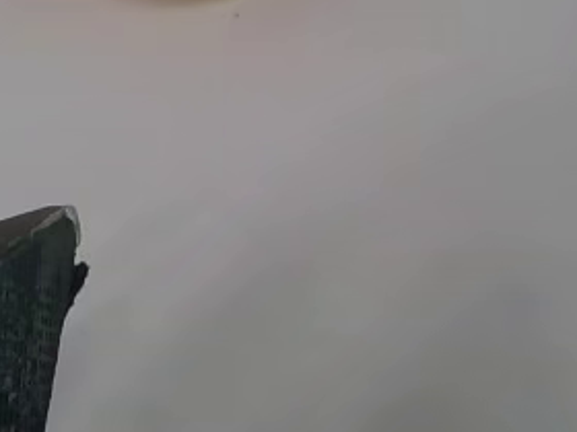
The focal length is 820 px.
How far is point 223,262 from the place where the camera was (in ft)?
0.544

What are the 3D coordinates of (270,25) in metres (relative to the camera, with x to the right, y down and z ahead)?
(-0.005, -0.051, 0.215)

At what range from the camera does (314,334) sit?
15.2cm

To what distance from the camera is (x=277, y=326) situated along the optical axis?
6.06 inches

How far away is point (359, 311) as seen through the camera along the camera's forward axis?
154 millimetres

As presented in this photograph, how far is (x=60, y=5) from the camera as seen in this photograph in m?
0.214

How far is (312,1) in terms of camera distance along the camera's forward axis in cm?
22.1

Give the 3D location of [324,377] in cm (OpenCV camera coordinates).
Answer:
(0.6, 2.8, 14.6)

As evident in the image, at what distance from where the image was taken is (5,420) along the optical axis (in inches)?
3.10

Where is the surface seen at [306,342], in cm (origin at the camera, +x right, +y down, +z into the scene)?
(0.3, 2.3, 15.1)

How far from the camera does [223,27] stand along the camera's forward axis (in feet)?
0.701

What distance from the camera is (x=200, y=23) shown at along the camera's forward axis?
0.702 feet
